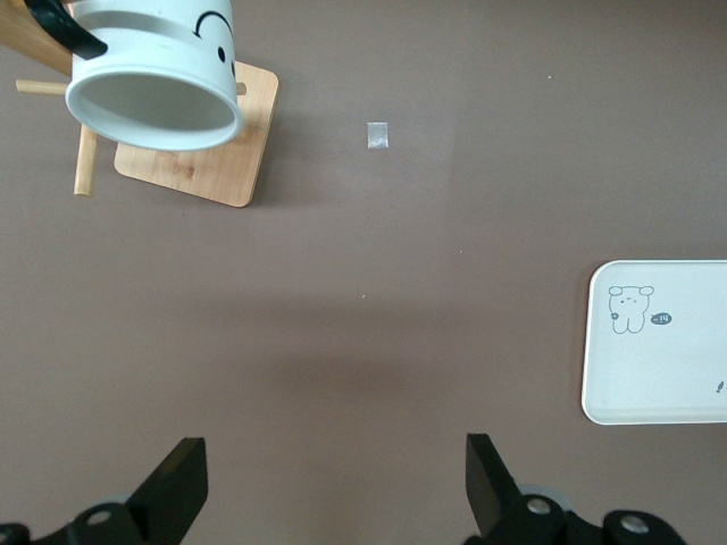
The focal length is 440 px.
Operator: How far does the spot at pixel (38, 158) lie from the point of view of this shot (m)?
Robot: About 0.510 m.
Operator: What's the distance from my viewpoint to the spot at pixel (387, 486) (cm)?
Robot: I'd say 58.7 cm.
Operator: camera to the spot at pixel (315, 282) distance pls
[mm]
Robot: I'd say 543 mm.
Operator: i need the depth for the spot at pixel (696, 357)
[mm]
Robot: 577 mm, roughly.
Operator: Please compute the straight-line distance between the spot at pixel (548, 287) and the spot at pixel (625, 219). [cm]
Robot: roughly 12.8 cm
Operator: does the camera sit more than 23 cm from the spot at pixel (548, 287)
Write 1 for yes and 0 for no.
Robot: 1
